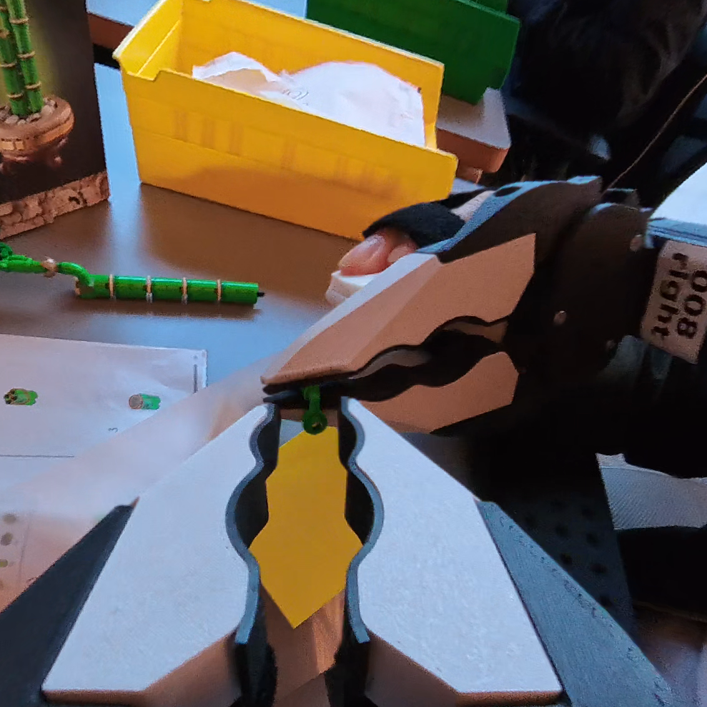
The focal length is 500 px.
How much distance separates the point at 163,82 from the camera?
431mm

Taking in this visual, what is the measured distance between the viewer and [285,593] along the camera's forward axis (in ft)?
0.745

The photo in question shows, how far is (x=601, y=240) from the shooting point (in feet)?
0.650

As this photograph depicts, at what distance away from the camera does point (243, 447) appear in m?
0.107

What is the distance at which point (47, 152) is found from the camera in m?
0.396

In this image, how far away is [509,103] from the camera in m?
1.001

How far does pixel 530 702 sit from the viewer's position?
0.057 meters

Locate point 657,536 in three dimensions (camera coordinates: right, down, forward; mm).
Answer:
(229, 145, 382)

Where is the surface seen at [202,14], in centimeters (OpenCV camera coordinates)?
(-16.0, -33.0, 58.1)

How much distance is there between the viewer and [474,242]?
0.556 ft

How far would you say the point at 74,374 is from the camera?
32.4 centimetres
